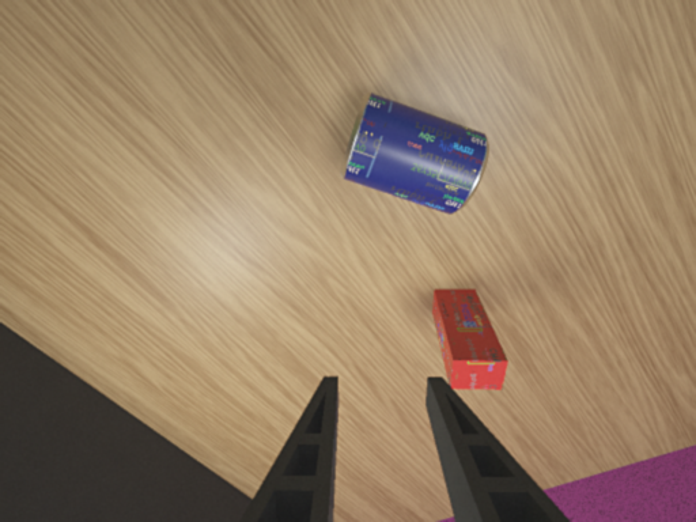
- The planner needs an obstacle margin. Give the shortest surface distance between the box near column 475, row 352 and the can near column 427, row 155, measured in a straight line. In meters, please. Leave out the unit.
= 0.109
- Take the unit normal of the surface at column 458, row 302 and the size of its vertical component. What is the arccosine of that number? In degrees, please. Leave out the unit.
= 90
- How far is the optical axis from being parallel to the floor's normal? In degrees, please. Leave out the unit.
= 28
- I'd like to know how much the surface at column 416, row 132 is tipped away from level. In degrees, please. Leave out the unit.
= 39
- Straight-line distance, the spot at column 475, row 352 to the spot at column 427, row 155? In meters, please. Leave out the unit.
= 0.179
